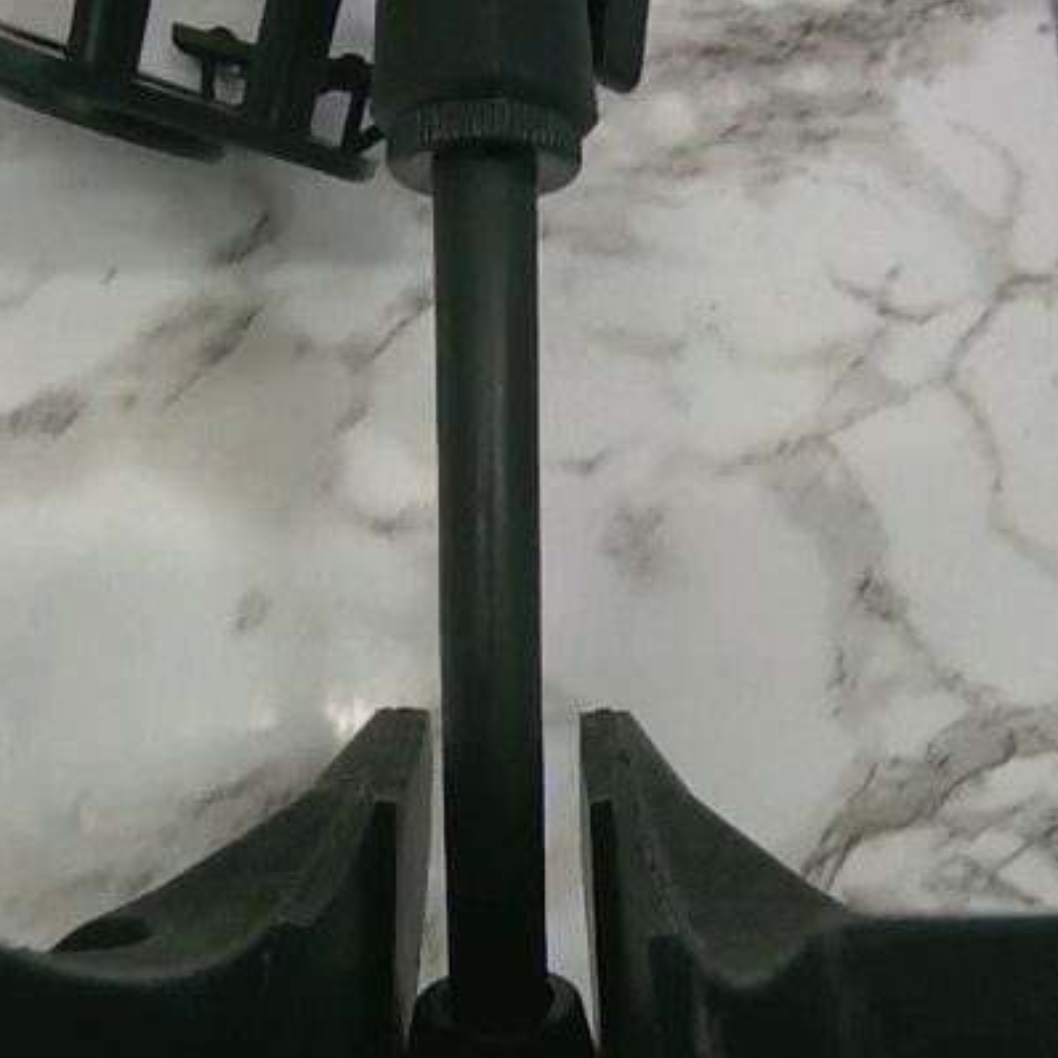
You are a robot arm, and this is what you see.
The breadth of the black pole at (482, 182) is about 10mm.
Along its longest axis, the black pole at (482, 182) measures 91mm.
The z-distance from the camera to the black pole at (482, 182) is 106mm.
